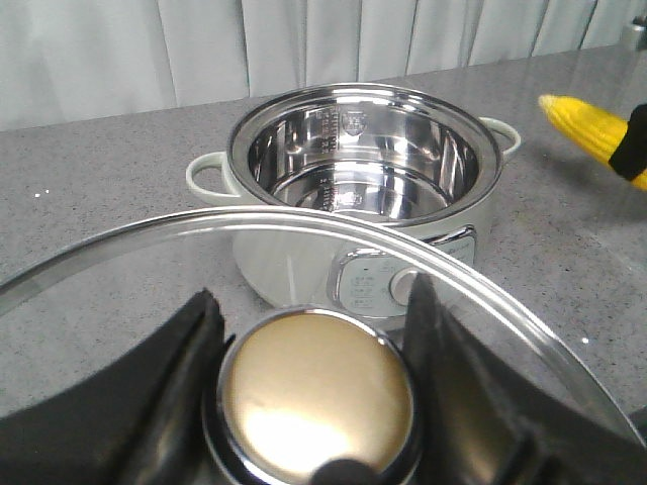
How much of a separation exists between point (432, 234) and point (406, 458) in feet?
0.92

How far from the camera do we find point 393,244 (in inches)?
7.63

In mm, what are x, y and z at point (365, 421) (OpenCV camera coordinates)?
(7, 36, 90)

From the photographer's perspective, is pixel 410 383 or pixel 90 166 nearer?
pixel 410 383

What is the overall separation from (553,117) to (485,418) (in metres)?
0.59

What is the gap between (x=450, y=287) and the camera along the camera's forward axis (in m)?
0.18

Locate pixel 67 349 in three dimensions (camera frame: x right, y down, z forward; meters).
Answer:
(-0.220, 0.110, 0.428)

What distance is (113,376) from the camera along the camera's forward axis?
79 millimetres

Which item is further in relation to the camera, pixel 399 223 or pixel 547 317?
pixel 547 317

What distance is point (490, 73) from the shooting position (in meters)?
0.89

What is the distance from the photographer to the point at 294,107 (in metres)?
0.49

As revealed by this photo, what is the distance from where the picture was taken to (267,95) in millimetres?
811

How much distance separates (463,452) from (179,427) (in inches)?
1.87

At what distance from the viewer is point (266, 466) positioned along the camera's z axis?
0.08 meters

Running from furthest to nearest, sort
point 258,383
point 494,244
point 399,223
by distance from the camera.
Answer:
point 494,244 > point 399,223 > point 258,383

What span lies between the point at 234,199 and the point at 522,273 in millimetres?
296

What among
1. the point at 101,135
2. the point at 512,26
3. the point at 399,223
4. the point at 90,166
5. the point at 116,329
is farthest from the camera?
the point at 512,26

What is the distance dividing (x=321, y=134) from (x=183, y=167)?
0.22 meters

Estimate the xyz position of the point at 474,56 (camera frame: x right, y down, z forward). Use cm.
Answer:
(27.4, -29.9, 90.9)

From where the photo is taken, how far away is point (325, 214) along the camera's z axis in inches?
7.95

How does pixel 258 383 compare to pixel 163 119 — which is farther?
pixel 163 119

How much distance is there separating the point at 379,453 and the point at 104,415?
0.04 meters

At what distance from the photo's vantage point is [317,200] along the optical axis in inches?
20.81
